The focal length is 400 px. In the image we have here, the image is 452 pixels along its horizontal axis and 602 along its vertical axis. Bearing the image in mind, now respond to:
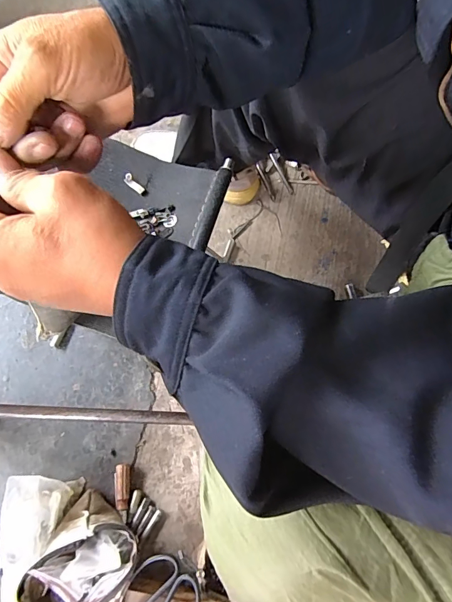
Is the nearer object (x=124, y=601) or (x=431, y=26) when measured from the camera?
(x=431, y=26)

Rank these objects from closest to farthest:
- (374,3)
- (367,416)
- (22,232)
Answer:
1. (367,416)
2. (22,232)
3. (374,3)

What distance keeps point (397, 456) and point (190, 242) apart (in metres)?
0.403

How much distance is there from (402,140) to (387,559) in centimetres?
35.9

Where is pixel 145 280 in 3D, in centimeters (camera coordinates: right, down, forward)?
(-4.1, -1.1, 20.7)

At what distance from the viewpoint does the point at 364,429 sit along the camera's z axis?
0.189 m

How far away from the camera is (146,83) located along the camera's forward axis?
26.1 centimetres

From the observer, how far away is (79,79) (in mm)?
240

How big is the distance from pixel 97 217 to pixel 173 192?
0.374m

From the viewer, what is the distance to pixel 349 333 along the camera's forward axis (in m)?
0.209

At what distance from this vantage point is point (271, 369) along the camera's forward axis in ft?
0.609

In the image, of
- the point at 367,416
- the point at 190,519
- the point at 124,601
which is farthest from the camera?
the point at 190,519

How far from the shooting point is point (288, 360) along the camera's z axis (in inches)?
7.37

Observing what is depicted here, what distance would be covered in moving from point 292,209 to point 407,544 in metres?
0.671

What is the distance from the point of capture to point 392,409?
18.7 cm

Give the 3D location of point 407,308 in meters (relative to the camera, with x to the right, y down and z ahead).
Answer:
(0.104, 0.004, 0.231)

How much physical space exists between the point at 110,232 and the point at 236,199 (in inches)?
24.15

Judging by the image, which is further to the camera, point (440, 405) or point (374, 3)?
point (374, 3)

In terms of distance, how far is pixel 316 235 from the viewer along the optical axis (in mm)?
788

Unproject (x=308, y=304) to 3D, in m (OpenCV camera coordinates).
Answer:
(0.043, 0.002, 0.212)

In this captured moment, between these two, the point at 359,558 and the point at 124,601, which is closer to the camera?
the point at 359,558

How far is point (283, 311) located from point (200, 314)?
0.140ft

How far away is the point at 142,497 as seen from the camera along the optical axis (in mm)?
604
